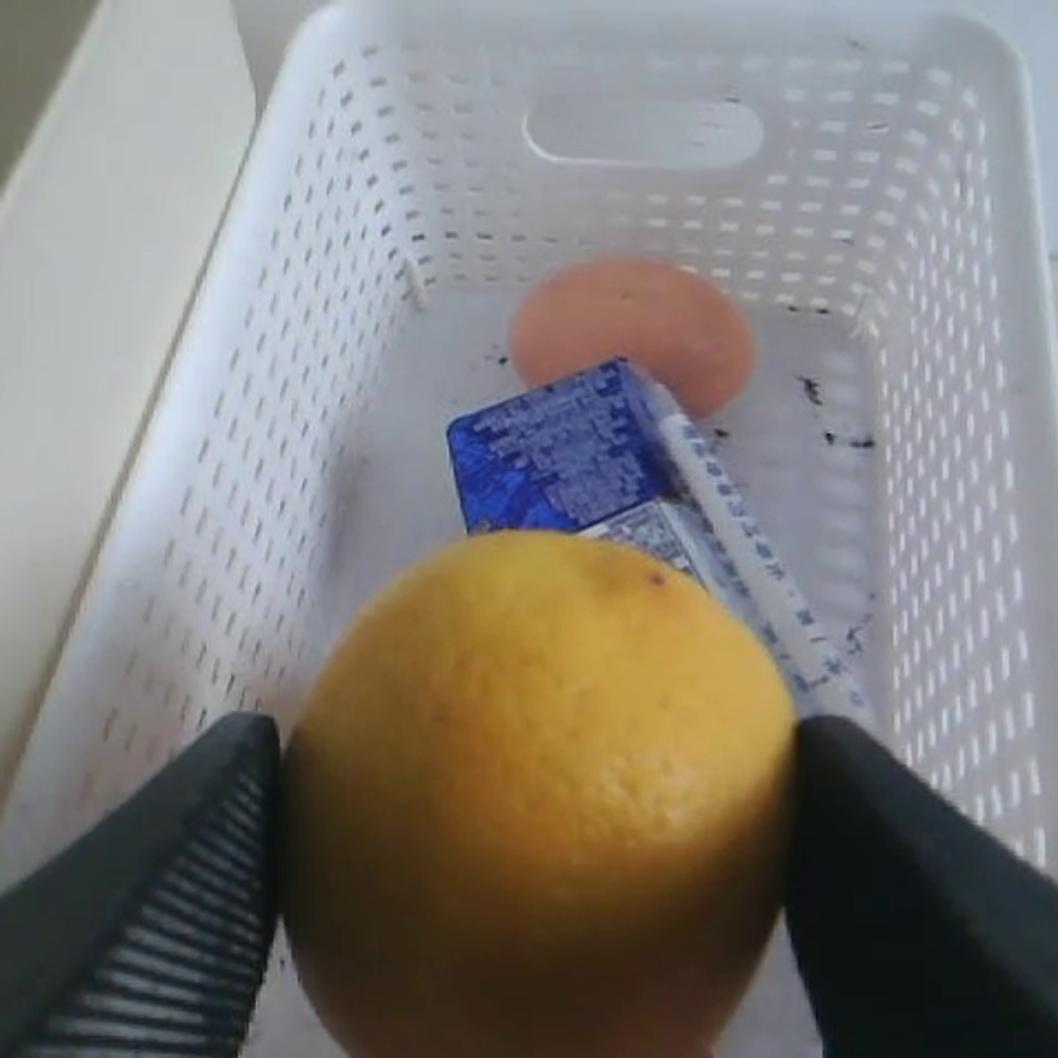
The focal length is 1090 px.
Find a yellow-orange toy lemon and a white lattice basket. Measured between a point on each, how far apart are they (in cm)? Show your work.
Yellow-orange toy lemon: pixel (534, 736), depth ≈ 9.4 cm
White lattice basket: pixel (934, 445), depth ≈ 22.2 cm
Difference in the image plane ≈ 8.7 cm
Depth difference = 22.2 - 9.4 = 12.8 cm
Total distance = sqrt(difference in the image plane^2 + depth difference^2) = sqrt(8.7^2 + 12.8^2) = 15.5 cm
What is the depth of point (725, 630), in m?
0.108
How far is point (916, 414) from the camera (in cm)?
23.7
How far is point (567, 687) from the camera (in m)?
0.096
